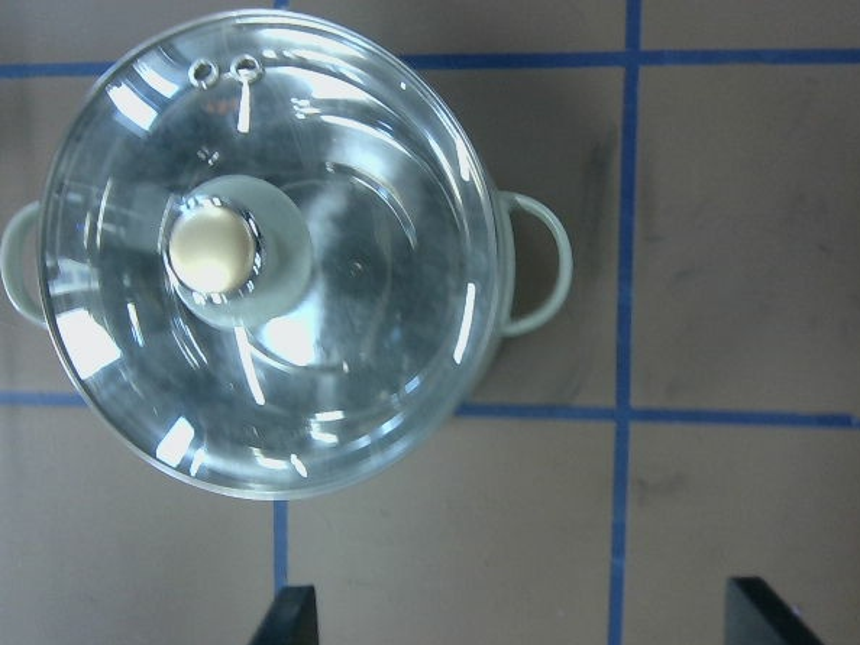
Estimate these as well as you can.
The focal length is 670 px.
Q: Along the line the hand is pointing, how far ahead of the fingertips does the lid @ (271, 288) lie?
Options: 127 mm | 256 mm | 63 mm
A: 127 mm
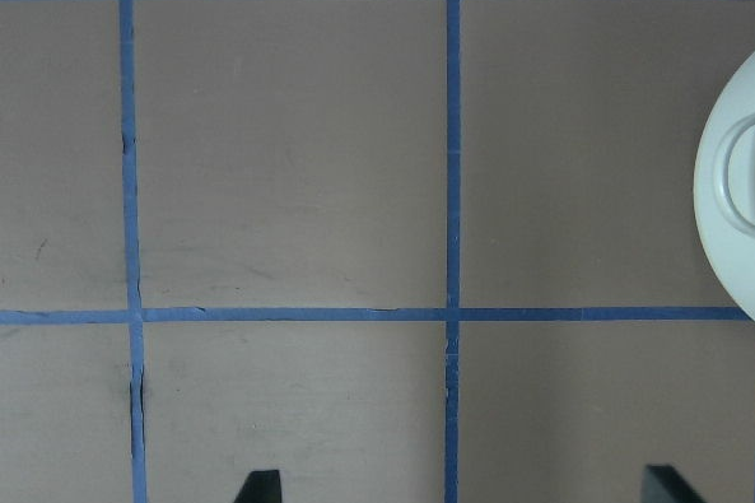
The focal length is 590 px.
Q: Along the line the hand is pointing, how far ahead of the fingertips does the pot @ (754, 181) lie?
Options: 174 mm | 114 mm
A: 174 mm
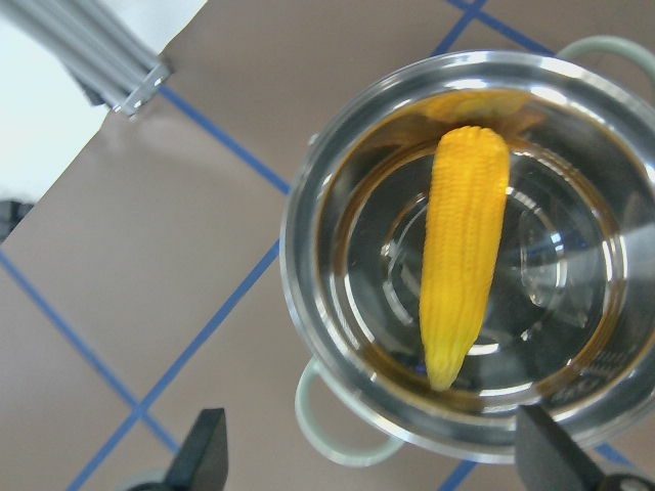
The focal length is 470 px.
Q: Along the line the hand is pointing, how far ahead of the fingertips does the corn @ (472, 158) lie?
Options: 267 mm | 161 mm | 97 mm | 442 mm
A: 161 mm
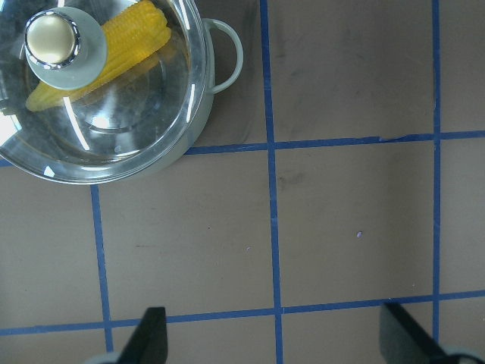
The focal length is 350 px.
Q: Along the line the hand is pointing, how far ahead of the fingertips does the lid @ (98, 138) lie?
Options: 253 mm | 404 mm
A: 253 mm
